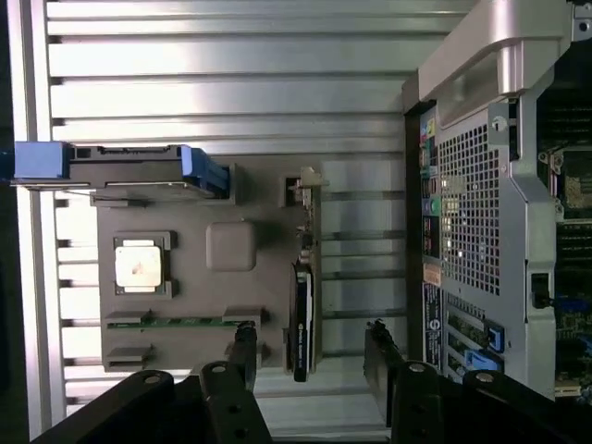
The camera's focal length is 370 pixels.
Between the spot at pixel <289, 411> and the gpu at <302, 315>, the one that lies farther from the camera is the spot at pixel <289, 411>.
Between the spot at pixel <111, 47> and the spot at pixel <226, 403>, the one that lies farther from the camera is the spot at pixel <111, 47>.
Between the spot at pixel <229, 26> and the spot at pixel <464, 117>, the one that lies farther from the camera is the spot at pixel <229, 26>.
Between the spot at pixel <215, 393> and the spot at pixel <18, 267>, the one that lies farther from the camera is the spot at pixel <18, 267>.
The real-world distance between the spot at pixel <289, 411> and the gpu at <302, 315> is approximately 14.6 cm.
